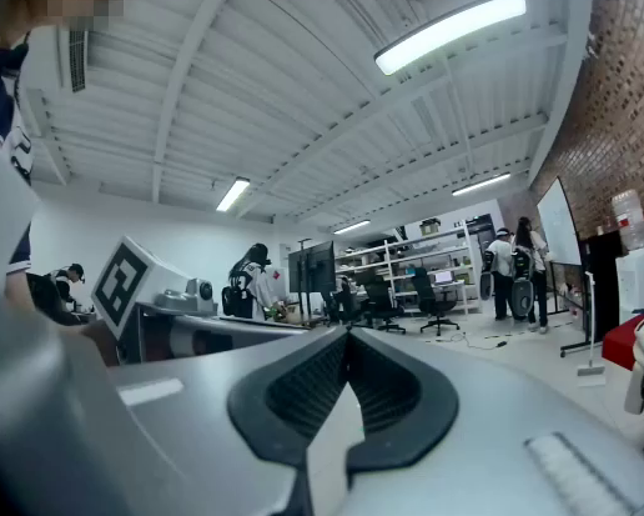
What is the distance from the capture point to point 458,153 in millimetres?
2117

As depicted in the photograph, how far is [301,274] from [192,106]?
249.2 centimetres

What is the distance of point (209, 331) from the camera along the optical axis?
4.67 inches

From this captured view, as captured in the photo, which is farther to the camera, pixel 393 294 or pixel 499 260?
pixel 393 294

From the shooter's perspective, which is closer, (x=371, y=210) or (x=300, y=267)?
(x=300, y=267)

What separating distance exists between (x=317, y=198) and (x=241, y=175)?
1.625 metres

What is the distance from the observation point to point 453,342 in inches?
83.64

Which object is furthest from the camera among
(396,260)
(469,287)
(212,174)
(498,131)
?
(396,260)

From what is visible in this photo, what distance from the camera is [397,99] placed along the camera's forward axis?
133.6 cm

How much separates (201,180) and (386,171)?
3.184 metres

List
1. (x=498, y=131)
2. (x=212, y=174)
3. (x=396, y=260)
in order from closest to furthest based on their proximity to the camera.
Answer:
1. (x=498, y=131)
2. (x=212, y=174)
3. (x=396, y=260)

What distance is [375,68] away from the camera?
45.23 inches

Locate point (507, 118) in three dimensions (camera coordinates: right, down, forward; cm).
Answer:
(247.9, -186.9, 138.5)

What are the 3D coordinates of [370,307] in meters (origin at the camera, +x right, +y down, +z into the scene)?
(0.886, 0.955, 3.443)

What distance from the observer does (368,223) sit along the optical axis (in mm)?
5021

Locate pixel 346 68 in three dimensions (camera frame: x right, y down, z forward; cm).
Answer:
(15.6, -168.0, 118.6)

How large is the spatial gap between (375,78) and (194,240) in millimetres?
3871

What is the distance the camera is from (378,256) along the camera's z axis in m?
4.951

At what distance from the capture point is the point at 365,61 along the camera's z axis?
1.096m

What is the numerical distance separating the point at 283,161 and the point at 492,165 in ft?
13.161

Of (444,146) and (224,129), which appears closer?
(224,129)

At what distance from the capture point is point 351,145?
2.277 m

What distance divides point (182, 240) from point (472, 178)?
6.083m
